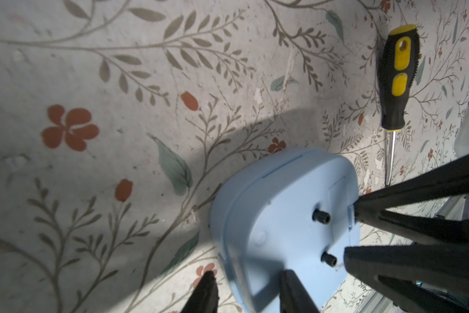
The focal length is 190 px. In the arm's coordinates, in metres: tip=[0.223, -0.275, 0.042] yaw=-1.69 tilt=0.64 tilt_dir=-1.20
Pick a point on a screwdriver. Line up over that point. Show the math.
Screwdriver: at (398, 77)
Spot straight below the gripper: (245, 280)
Offset right in the picture: about 0.158 m
Offset up in the picture: about 0.111 m
Picture right, in the arm's axes = (cos(yaw), sin(yaw)) = (cos(-1.69), sin(-1.69)) = (-0.119, -0.993)
Picture up, in the arm's axes = (-sin(yaw), cos(yaw)) = (0.993, -0.119)
Move = offset right * picture right + offset up * picture up = 0.158 * (-0.119, -0.993) + 0.111 * (0.993, -0.119) = (0.091, -0.170) m
Goal = tip + move = (0.223, -0.275) + (0.091, -0.170) = (0.314, -0.445) m
Length of the move = sqrt(0.091^2 + (-0.170)^2) = 0.193 m
Lined up to begin with (within 0.02 m)? 0.193 >= 0.02, so no
